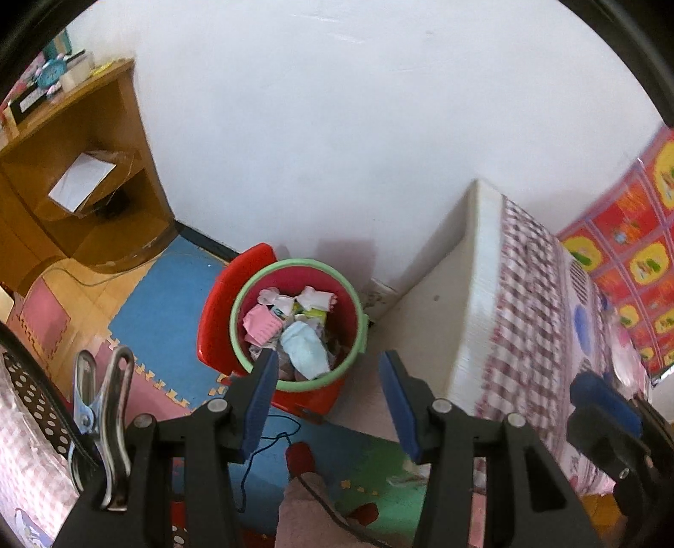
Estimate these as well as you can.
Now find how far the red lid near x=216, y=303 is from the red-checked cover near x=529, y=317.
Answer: Approximately 49.4 cm.
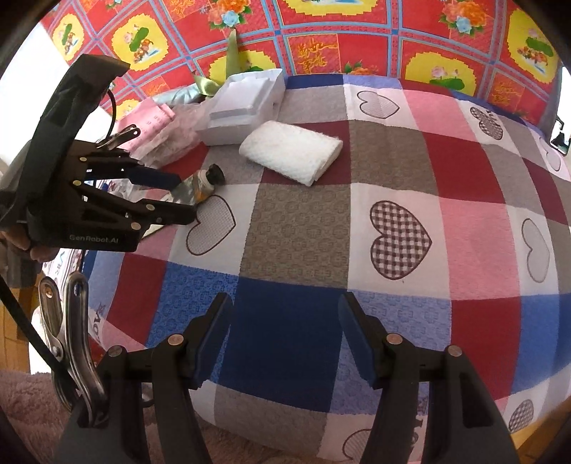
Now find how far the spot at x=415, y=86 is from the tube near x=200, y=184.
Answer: Approximately 28.4 cm.
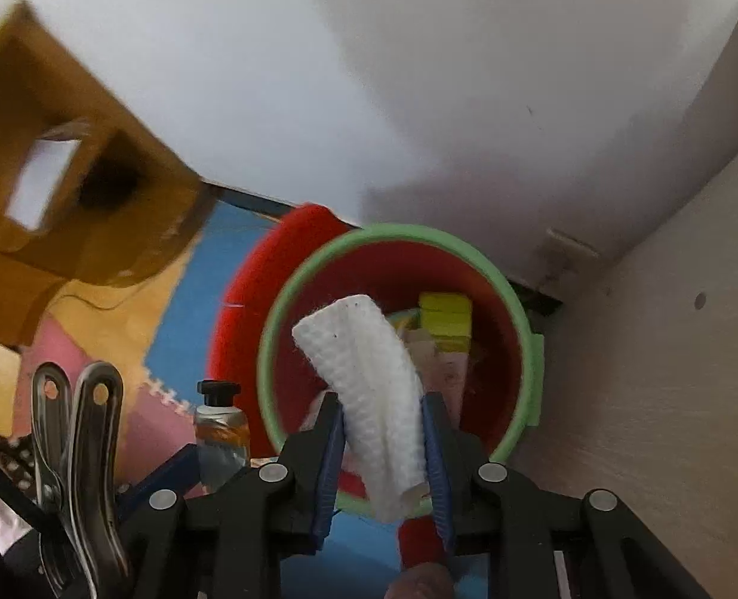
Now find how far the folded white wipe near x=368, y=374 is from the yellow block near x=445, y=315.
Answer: Approximately 27.1 cm.
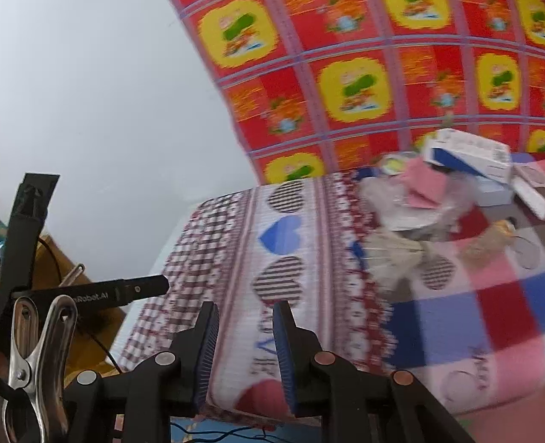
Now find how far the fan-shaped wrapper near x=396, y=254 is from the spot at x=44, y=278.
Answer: Approximately 156.8 cm.
